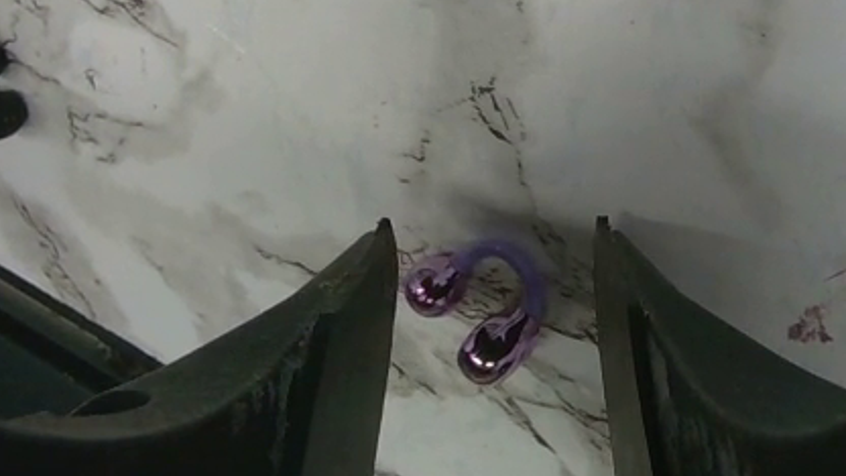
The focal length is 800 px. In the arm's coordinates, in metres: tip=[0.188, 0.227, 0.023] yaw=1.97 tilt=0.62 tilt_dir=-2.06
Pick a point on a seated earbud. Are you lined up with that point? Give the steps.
Seated earbud: pixel (501, 342)
Going straight down, the gripper lands at: (517, 222)
Error right in the image ≈ 0.001 m
Error up in the image ≈ -0.020 m
Image right, in the arm's axes = (cos(yaw), sin(yaw)) = (cos(1.97), sin(1.97)) = (-0.389, 0.921)
Image up, in the arm's axes = (-sin(yaw), cos(yaw)) = (-0.921, -0.389)
Move = error right · image right + error up · image up = 0.001 · (-0.389, 0.921) + (-0.020) · (-0.921, -0.389) = (0.018, 0.009) m
New position = tip + move = (0.188, 0.227) + (0.018, 0.009) = (0.206, 0.236) m
Distance to move = √(0.018² + 0.009²) = 0.02012 m
Lined up (within 0.02 m)? 0.02012 ≥ 0.02, so no
